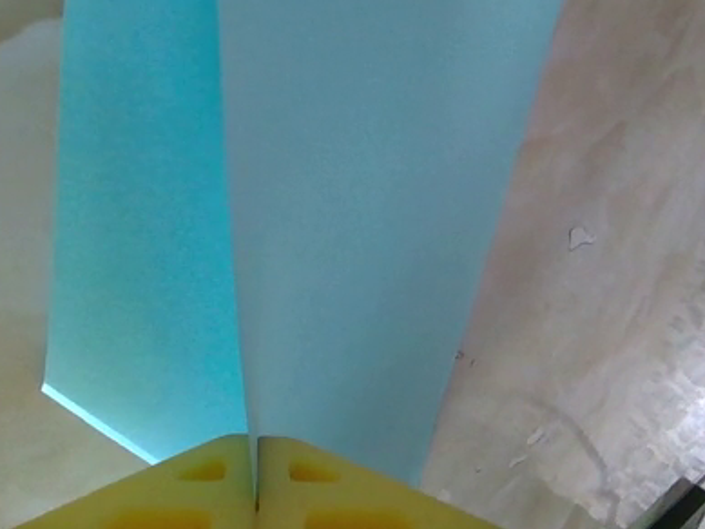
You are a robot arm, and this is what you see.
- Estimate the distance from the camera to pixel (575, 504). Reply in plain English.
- The camera is separated from pixel (575, 504) by 30.2 cm.
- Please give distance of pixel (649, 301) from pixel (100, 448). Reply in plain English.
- In the real scene, pixel (649, 301) and pixel (100, 448) are separated by 20.9 cm, point to point.
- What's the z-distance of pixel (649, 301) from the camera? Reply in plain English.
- The picture puts pixel (649, 301) at a depth of 25.9 cm.
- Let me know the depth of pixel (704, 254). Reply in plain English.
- From the lens, pixel (704, 254) is about 28.3 cm away.
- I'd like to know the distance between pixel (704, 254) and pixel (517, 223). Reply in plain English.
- distance from pixel (704, 254) to pixel (517, 223) is roughly 14.9 cm
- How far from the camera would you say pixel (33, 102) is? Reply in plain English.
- From the look of it, pixel (33, 102) is 7.2 cm from the camera.
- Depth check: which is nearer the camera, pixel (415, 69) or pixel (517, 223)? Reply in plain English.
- Of pixel (415, 69) and pixel (517, 223), nearest the camera position is pixel (415, 69).
